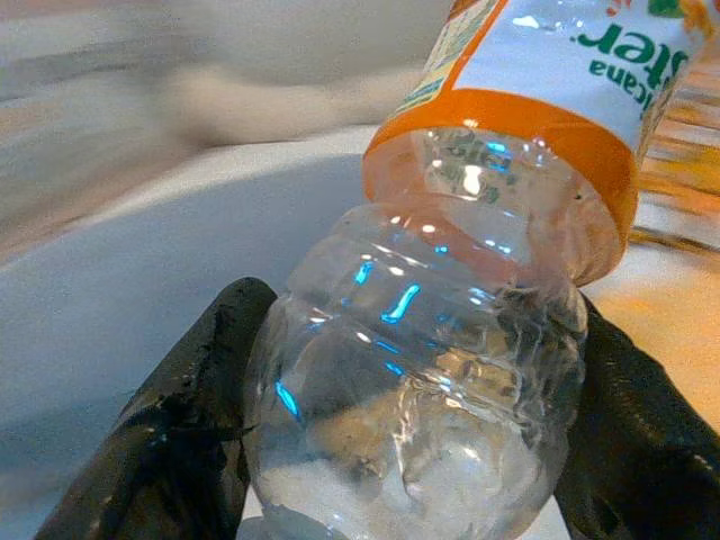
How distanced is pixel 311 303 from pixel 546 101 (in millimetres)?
50

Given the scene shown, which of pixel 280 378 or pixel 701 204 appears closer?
pixel 280 378

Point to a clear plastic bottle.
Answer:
[449, 339]

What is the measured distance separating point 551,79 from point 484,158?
0.69 inches

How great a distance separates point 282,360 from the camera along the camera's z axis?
0.236 feet

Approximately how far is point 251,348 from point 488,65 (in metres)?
0.06

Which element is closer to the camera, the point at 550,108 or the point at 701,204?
the point at 550,108

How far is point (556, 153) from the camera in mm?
73

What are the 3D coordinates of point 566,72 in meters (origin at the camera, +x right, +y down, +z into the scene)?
(0.034, -0.032, 0.074)

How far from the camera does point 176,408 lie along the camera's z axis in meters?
0.06

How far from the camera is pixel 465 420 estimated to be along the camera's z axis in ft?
0.22

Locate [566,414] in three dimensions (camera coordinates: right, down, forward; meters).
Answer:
(0.032, 0.023, 0.070)

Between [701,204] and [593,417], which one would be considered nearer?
[593,417]

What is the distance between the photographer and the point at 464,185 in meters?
0.07

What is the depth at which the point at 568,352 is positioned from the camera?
0.230 feet

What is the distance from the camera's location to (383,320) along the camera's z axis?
69 mm

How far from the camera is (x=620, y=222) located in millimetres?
80
